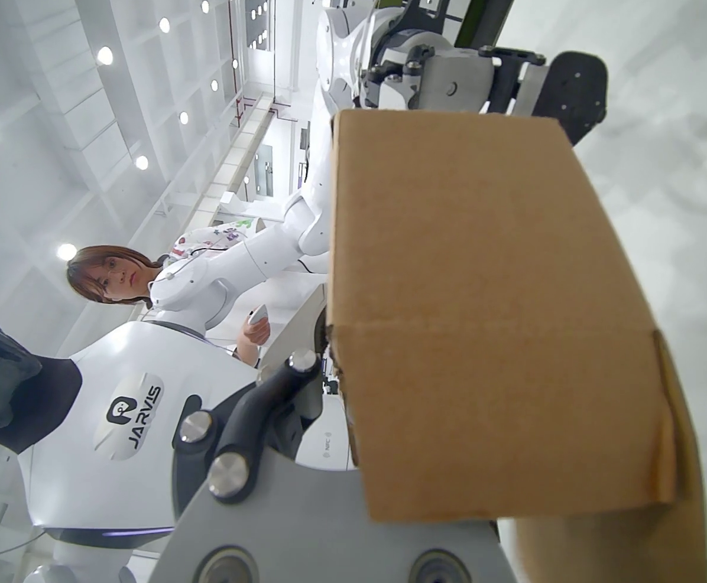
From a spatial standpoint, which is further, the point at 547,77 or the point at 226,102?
the point at 226,102

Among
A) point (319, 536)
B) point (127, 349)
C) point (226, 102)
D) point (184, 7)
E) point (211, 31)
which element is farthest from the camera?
point (226, 102)

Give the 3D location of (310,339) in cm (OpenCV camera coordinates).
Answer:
(-1.5, 1.6, 9.5)

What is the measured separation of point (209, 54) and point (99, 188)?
3.549 meters

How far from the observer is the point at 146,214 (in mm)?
5008

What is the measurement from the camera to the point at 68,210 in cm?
374.7

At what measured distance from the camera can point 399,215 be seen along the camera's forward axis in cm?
7.2

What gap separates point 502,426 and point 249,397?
5.9 cm

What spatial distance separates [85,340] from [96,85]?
373.9 centimetres

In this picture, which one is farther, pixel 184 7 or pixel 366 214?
pixel 184 7

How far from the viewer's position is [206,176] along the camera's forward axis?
19.292ft

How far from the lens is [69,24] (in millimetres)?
2961

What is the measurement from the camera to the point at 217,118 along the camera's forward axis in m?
5.898

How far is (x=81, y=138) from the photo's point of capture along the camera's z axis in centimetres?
361.8

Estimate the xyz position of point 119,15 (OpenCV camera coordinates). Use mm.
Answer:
(-3318, -3898, 3294)

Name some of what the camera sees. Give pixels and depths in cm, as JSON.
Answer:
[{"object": "carton", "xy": [485, 312], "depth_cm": 6.1}]

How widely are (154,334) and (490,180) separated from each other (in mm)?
487

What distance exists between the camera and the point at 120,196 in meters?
4.485
